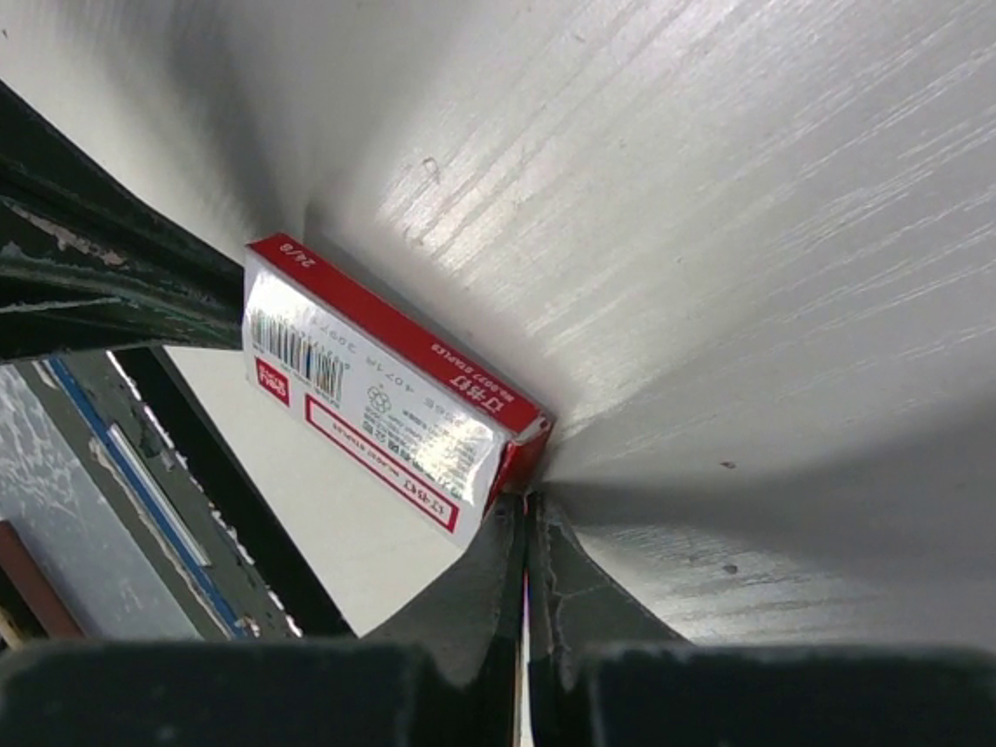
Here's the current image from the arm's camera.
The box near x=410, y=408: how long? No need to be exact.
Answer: 0.07 m
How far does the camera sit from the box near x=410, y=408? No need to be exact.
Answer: 0.14 m
